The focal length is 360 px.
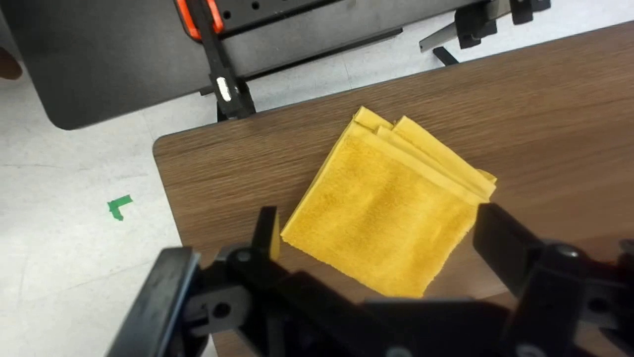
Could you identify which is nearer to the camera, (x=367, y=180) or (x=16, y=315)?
(x=367, y=180)

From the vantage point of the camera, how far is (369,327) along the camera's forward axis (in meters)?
0.076

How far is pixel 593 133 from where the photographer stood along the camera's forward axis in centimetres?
43.6

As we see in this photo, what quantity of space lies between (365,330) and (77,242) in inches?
52.98

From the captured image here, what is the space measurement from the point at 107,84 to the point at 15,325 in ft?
4.260

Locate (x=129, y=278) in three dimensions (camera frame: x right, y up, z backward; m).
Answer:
(-0.620, -0.327, -1.199)

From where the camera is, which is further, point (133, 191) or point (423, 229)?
point (133, 191)

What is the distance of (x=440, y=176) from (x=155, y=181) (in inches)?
38.33

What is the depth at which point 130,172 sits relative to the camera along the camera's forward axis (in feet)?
3.718

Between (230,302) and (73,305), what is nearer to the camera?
(230,302)

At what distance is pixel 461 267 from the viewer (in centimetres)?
46.1

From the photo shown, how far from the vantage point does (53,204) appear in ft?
3.715

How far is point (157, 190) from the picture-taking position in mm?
1149

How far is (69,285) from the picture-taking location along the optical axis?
118.5cm

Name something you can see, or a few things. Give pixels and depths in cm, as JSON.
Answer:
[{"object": "black clamp", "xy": [225, 89], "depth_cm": 29.2}, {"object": "folded yellow towel", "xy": [381, 198], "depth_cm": 42.1}, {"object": "dark platform", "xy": [114, 60], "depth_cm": 32.5}]

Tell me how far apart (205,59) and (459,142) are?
0.295 metres

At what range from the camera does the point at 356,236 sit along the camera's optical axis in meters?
0.426

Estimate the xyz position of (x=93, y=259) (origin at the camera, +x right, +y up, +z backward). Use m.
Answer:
(-0.723, -0.257, -1.176)
